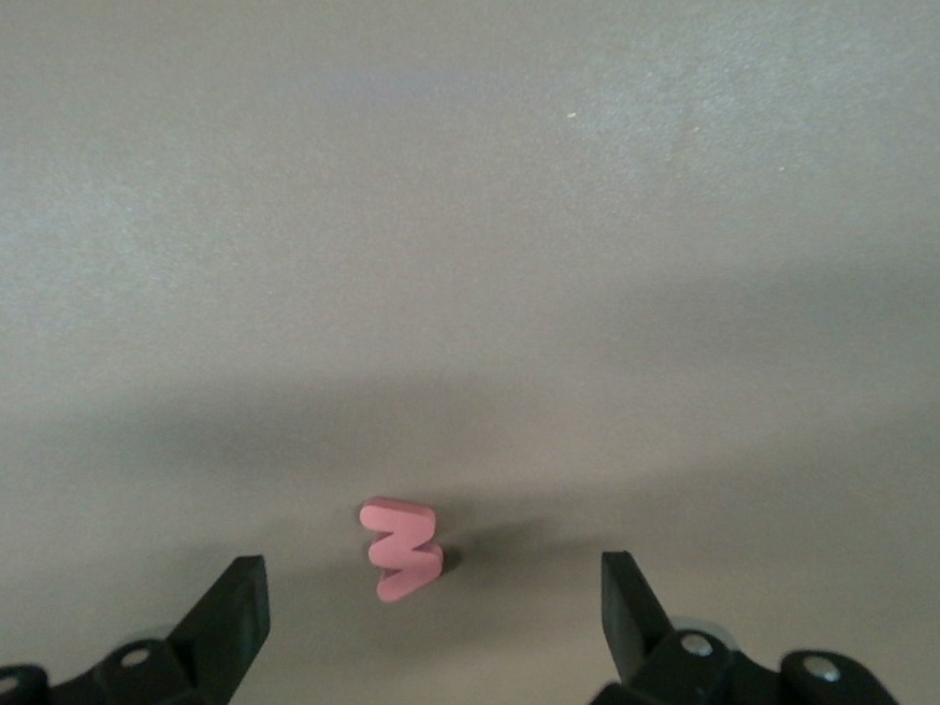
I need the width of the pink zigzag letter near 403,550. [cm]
2.2 centimetres
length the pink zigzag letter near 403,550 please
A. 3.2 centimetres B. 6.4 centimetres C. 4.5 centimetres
A
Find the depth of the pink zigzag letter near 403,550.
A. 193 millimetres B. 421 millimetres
A
